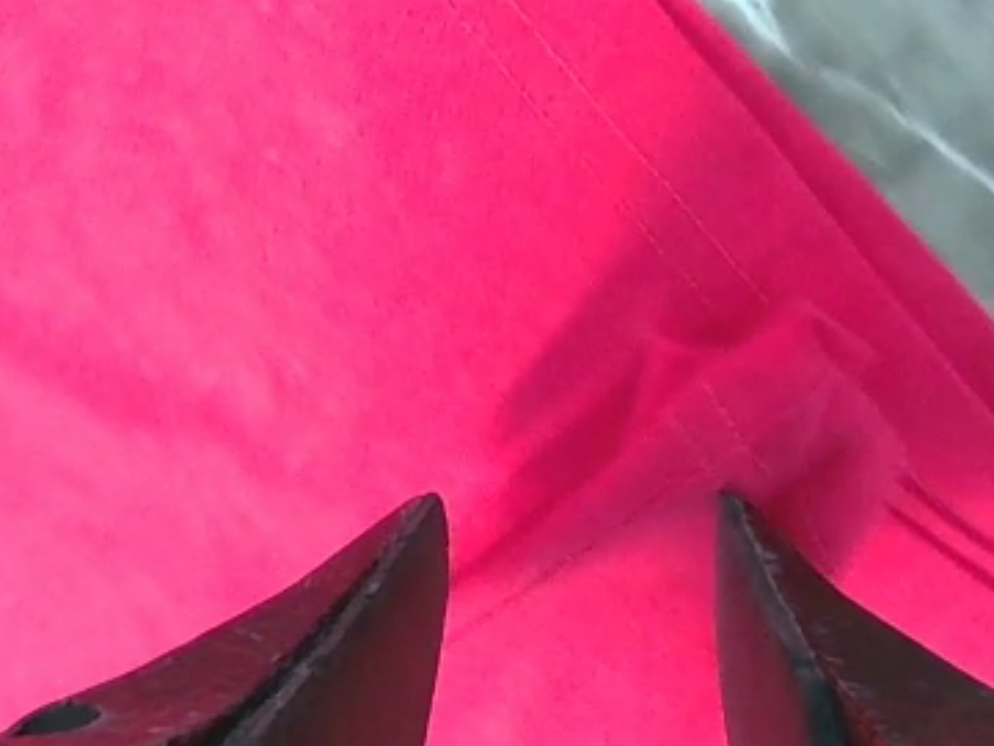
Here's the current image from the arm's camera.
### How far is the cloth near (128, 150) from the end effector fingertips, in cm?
About 8.3 cm

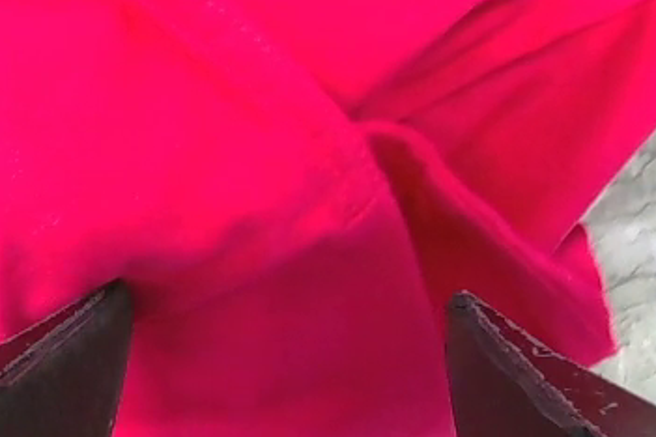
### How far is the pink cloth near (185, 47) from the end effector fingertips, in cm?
About 5.5 cm

